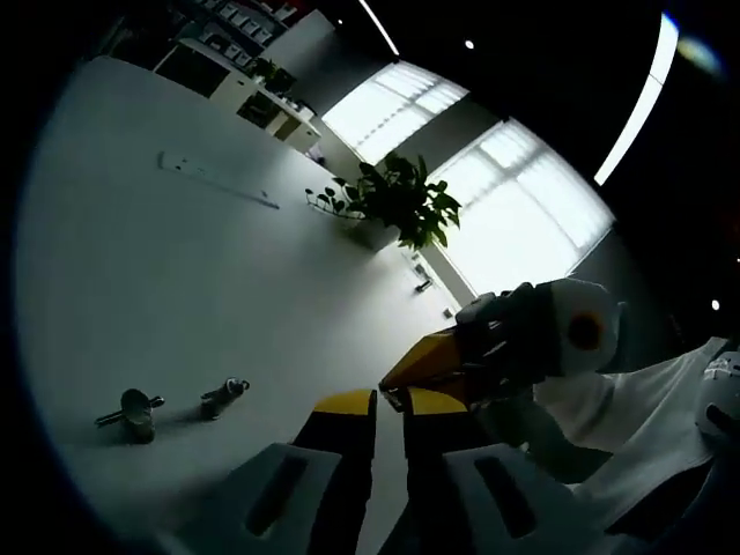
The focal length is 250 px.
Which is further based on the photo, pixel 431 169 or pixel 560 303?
pixel 431 169

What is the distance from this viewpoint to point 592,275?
1.816 meters

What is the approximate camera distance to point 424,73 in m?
2.746

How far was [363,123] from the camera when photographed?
305.3 cm

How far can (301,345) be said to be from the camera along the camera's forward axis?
29.4cm

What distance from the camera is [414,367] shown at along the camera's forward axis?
12.9 cm

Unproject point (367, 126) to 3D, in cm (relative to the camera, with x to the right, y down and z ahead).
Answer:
(-28.1, -225.6, 302.6)

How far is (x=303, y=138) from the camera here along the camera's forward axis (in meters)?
2.550

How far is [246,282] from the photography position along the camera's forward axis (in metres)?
0.280

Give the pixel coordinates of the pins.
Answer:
[133, 414]

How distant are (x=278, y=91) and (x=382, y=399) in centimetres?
370.5

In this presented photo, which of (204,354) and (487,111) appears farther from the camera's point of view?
(487,111)

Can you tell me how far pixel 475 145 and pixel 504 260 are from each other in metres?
1.392

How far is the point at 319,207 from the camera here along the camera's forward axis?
2.308ft

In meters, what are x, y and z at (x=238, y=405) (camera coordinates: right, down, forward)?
(-0.132, 0.110, 0.170)

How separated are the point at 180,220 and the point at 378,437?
39.0cm

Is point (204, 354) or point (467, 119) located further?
point (467, 119)

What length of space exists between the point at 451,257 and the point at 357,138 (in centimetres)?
219.4
